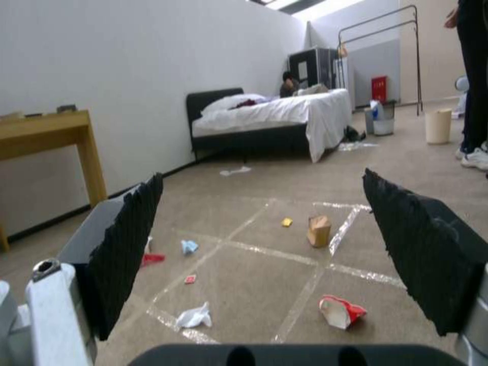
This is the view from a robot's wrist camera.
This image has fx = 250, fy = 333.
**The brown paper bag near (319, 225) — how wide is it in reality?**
Something like 10 cm.

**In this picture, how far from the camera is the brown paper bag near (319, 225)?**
Roughly 125 cm from the viewpoint.

